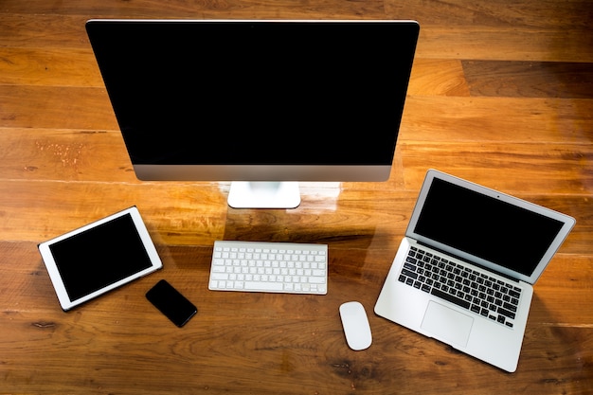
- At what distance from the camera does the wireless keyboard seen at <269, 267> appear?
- about 1.81 m
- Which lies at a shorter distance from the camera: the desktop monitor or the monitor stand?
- the desktop monitor
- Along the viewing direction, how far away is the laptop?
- about 1.78 m
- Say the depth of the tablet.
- about 1.79 m
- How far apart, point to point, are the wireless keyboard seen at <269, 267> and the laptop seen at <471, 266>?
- about 0.46 m
